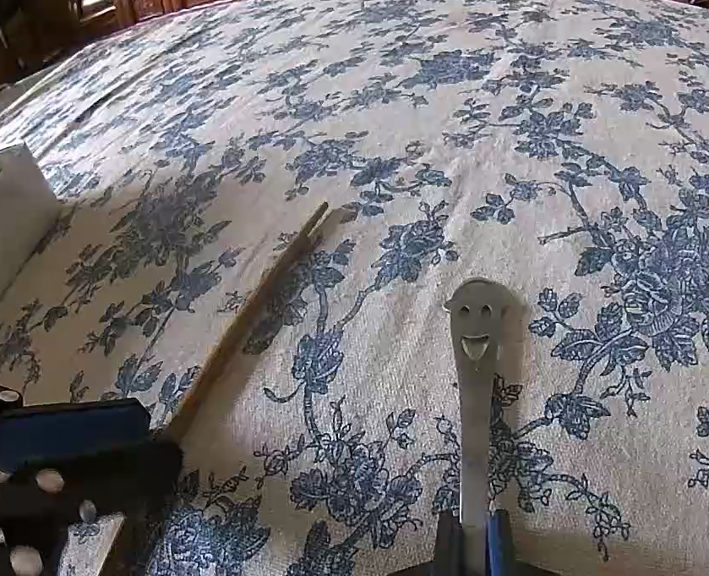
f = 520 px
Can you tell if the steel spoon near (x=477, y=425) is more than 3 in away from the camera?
yes

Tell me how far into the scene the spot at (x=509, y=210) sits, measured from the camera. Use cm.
19.9 cm

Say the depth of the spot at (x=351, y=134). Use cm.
26.6 cm

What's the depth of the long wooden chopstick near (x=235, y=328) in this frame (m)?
0.184 m

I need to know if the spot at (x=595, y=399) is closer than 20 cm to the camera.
yes

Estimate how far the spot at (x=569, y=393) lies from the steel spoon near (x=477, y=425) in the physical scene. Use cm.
3.0 cm

